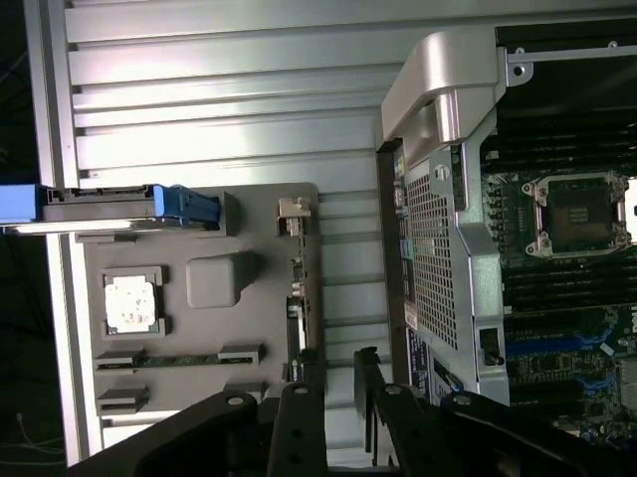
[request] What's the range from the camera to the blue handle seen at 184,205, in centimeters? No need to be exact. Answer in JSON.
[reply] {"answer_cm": 23}
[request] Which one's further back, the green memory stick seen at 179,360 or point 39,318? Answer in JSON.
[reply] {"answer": "point 39,318"}
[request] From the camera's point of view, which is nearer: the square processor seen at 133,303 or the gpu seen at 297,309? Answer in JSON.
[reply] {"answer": "gpu"}
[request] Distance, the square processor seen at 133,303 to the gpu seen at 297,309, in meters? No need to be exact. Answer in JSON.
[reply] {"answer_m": 0.16}
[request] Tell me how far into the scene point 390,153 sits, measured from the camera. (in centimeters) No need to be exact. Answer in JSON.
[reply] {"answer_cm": 35}
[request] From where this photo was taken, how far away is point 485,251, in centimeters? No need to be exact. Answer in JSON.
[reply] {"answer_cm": 21}
